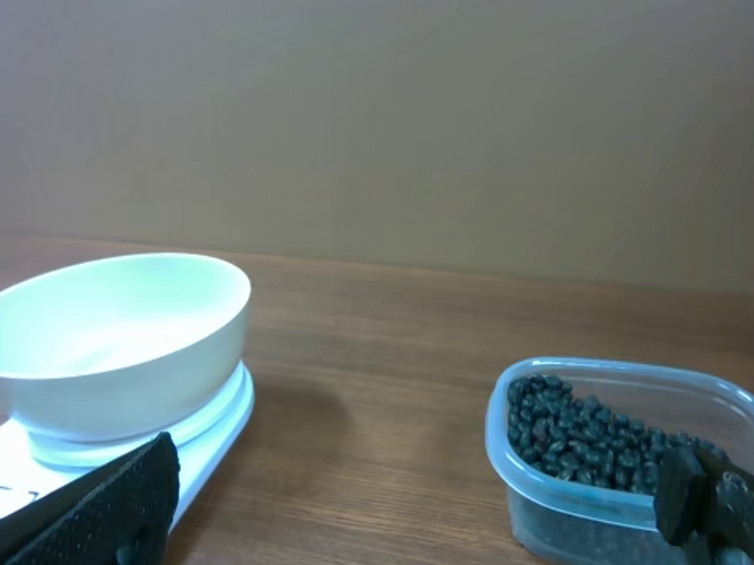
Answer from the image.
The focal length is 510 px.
Input: Suppose the image is cut down the middle and the two halves trade places. Would the white bowl at pixel (98, 347) then sit in the right-hand half?
Output: yes
Input: Relative to the white scale at pixel (18, 463), is the camera's pointing error a rightward one?
Output: yes
